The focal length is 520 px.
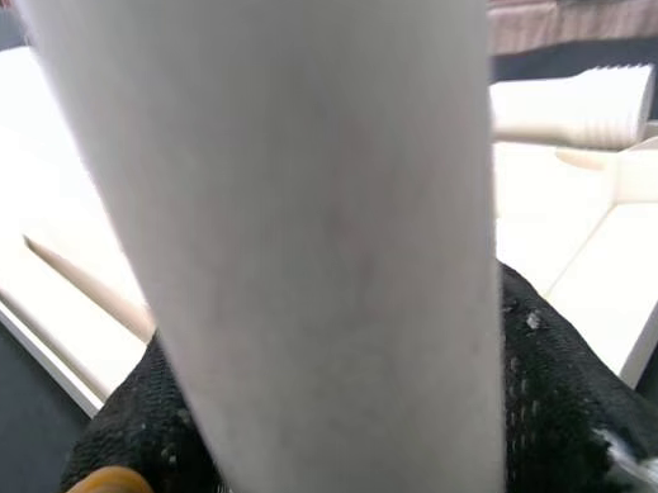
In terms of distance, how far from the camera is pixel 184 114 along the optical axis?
46 millimetres

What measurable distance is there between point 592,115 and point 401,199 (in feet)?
0.920

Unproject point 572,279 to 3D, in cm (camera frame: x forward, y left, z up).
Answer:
(24.5, -11.3, -1.5)

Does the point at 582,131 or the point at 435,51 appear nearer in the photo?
the point at 435,51

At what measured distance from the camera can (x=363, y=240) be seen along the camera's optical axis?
50 millimetres

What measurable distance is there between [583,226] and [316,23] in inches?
10.69

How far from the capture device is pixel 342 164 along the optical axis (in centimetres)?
4.8

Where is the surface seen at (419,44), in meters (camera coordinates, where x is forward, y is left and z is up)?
(0.047, -0.008, 0.018)

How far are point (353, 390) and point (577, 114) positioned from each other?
0.288 metres

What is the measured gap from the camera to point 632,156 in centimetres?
28.2

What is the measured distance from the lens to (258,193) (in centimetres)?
4.8

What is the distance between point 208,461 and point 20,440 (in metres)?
0.236

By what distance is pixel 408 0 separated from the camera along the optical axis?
0.045 m

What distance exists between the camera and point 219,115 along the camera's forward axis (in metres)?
0.046

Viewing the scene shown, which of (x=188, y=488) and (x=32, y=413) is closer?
(x=188, y=488)

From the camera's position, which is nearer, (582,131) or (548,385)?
(548,385)

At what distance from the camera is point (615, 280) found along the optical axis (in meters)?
0.235

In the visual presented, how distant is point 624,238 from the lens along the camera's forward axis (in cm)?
26.0

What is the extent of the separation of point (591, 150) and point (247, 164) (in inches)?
11.61

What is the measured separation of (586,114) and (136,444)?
0.298 m

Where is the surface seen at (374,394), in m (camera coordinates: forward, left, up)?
(0.052, -0.005, -0.015)
